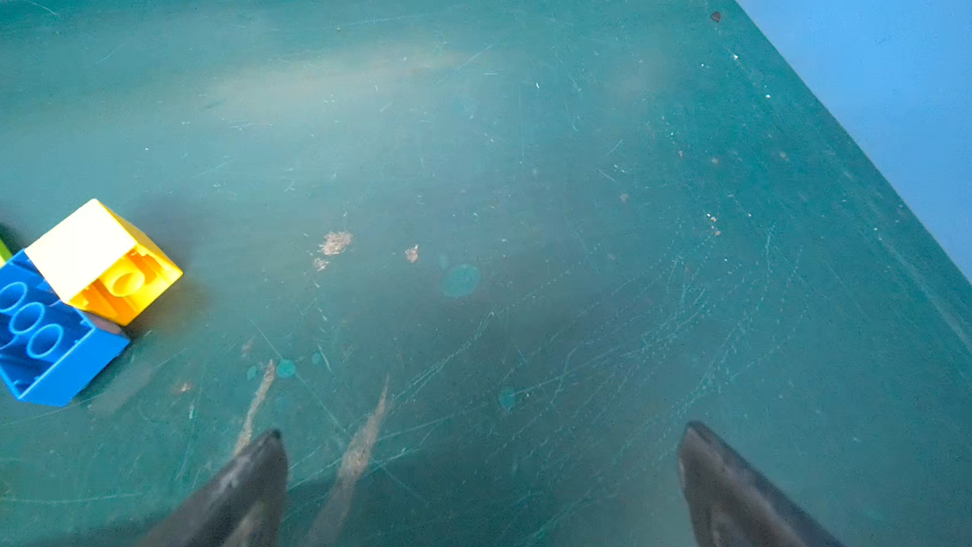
which way should the yellow brick at (106, 269) move sideways to be horizontally centered in the image? one word please. Answer: right
in the photo, which way should the gripper shift sideways to get out of the way of the blue studded plastic brick at (47, 344)? Answer: right
Would the fingertips stop short of being level with the yellow brick at (106, 269) if the gripper moved 5.6 cm the way it points? (yes/no) Answer: yes
